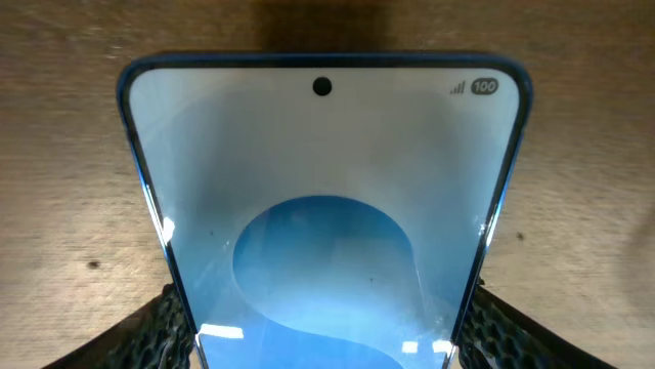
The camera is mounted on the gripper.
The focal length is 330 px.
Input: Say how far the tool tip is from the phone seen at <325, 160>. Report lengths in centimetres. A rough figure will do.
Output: 5 centimetres
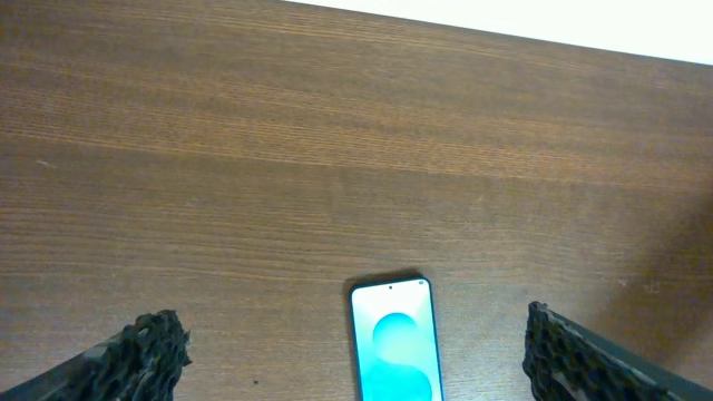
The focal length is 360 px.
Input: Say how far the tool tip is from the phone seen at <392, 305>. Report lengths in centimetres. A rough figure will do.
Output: 24 centimetres
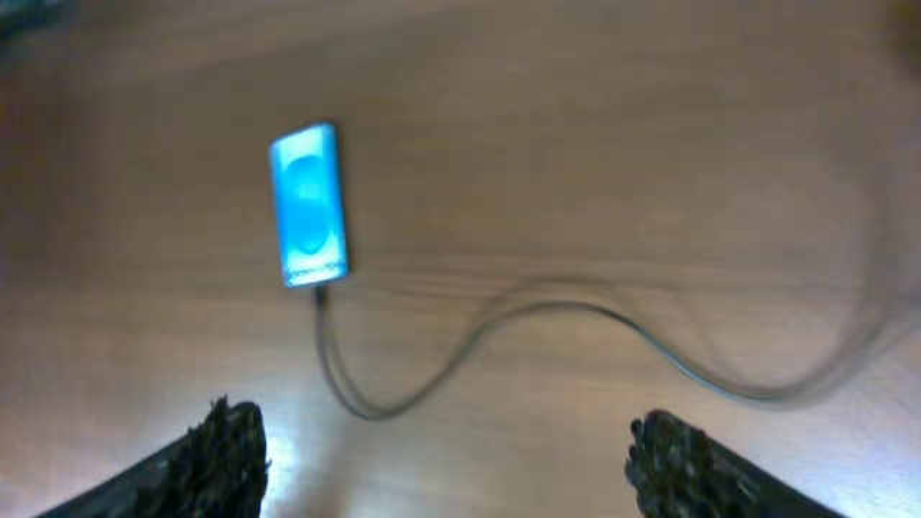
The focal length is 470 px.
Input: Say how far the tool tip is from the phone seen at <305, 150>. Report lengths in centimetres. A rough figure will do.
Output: 44 centimetres
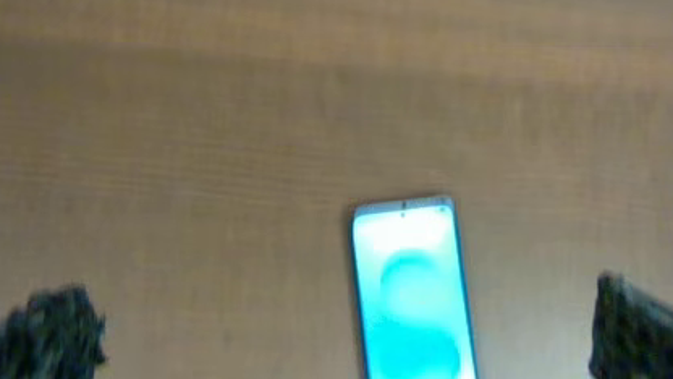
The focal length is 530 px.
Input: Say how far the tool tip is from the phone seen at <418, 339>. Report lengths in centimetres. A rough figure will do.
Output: 28 centimetres
